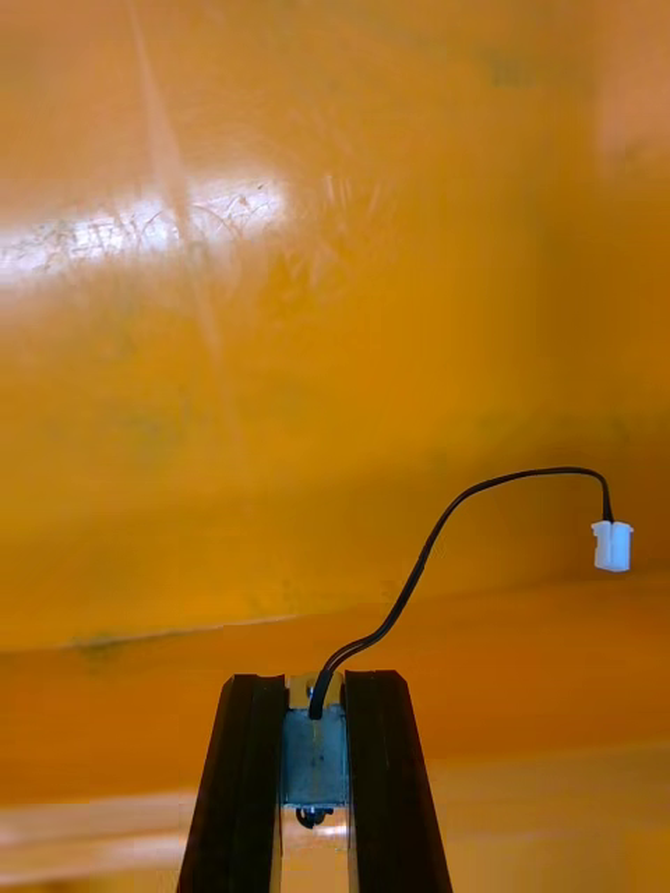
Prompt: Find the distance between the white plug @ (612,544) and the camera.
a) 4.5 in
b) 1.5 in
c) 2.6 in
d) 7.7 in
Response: d

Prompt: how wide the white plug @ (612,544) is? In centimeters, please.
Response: 1.3 cm

